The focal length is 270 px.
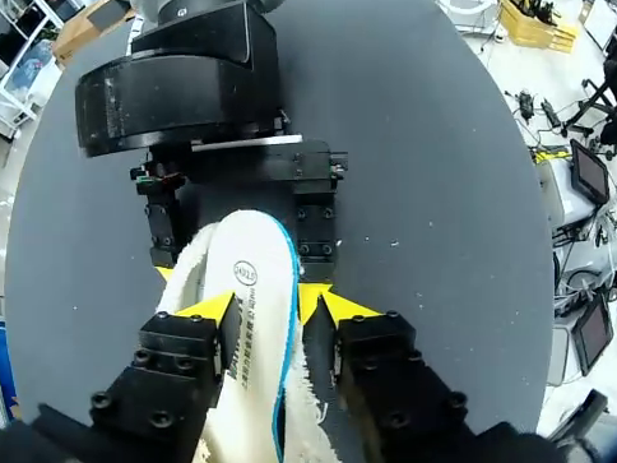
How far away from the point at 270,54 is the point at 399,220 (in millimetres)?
135

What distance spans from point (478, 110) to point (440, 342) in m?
0.199

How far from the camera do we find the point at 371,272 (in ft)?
0.582

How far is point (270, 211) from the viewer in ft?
0.630

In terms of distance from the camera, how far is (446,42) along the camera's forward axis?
215mm

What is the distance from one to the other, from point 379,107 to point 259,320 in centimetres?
18.5

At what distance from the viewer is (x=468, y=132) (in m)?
0.191

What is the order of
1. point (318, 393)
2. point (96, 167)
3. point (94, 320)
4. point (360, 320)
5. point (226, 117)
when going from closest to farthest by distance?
1. point (226, 117)
2. point (360, 320)
3. point (318, 393)
4. point (94, 320)
5. point (96, 167)

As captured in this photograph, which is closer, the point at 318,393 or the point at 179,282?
the point at 179,282

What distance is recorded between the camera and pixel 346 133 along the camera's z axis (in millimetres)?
200

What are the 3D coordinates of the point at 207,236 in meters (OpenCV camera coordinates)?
(-0.057, 0.004, 0.146)

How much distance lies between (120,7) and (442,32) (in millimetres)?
1221

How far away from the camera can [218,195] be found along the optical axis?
0.649ft

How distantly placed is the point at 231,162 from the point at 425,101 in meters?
0.180

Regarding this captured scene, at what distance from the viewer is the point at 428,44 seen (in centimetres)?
21.6

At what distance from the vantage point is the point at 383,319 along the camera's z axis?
0.314ft

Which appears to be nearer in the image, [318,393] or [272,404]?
[272,404]

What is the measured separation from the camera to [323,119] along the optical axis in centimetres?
20.5

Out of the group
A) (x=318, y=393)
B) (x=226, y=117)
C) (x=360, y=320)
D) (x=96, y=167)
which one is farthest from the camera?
(x=96, y=167)

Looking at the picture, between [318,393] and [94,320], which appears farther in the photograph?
[94,320]

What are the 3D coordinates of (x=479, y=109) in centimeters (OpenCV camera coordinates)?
(16.4, -10.5, 19.5)

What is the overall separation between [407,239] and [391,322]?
0.320ft

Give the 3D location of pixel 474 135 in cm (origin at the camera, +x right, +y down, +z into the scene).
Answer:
(14.7, -7.6, 19.0)
